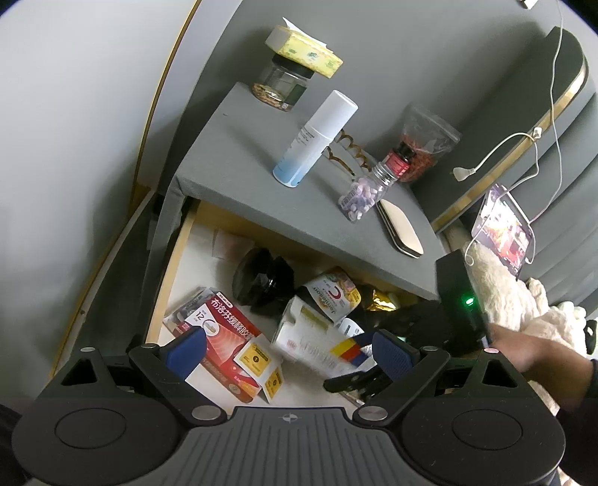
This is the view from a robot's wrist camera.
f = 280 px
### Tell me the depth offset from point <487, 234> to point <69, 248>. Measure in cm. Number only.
-20.7

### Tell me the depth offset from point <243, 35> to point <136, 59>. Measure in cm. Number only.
-15.5

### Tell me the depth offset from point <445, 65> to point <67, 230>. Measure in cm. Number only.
-12.9

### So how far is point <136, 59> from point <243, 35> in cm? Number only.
25.5

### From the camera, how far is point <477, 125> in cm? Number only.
45.7

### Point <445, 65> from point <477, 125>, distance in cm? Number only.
15.6

